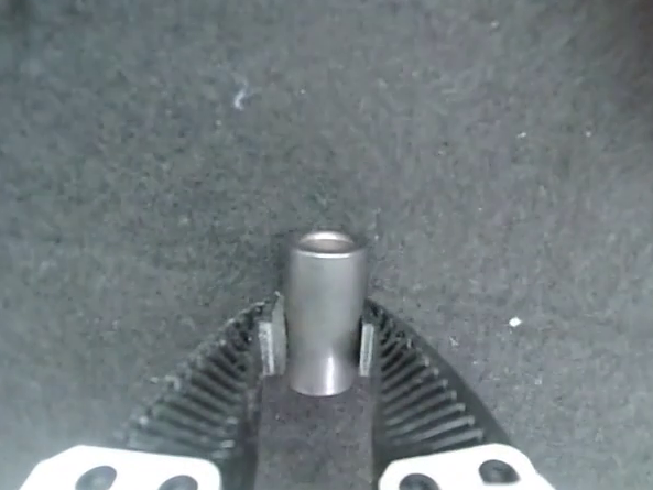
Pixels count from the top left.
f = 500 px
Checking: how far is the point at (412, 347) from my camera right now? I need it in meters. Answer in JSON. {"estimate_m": 0.111}
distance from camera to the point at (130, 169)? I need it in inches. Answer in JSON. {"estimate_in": 5.1}
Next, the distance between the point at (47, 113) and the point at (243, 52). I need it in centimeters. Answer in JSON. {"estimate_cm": 5.3}
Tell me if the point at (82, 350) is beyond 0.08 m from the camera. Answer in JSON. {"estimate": true}
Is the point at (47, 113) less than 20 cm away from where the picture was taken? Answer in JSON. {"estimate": true}
